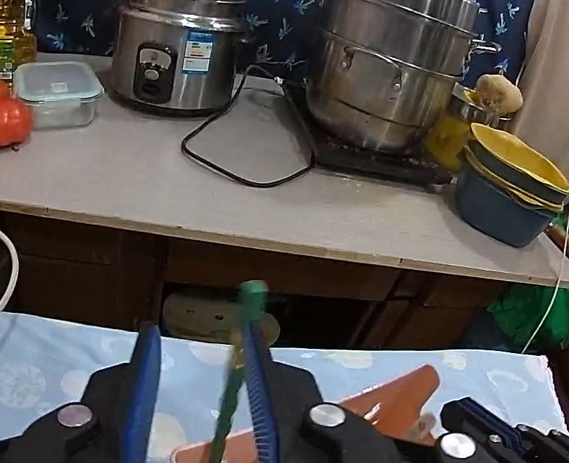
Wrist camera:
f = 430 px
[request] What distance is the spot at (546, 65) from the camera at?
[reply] The spot at (546, 65) sits about 88 cm away.
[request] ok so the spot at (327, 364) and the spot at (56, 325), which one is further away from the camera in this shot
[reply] The spot at (327, 364) is the more distant one.
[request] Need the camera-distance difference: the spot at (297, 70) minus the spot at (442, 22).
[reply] Just about 46 cm.
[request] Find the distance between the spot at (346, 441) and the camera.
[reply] It's roughly 7 cm from the lens.
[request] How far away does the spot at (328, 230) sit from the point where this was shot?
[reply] Depth: 60 cm.
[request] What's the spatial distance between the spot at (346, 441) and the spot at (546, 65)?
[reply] ~113 cm
